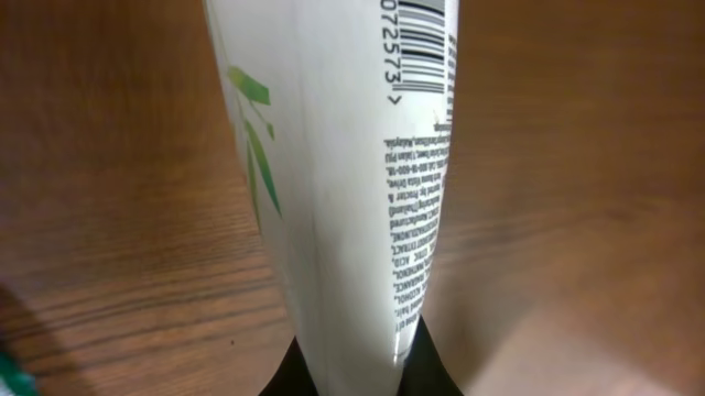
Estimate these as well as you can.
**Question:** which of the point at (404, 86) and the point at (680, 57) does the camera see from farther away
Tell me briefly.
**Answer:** The point at (680, 57) is further away.

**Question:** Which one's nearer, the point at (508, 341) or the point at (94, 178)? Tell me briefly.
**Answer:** It's the point at (94, 178).

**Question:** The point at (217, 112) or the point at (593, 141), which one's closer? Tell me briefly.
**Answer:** Pretty sure it's the point at (217, 112).

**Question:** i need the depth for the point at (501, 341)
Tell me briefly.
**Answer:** The point at (501, 341) sits about 30.0 cm away.

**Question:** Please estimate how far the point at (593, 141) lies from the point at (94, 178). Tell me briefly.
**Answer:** Approximately 36.7 cm.

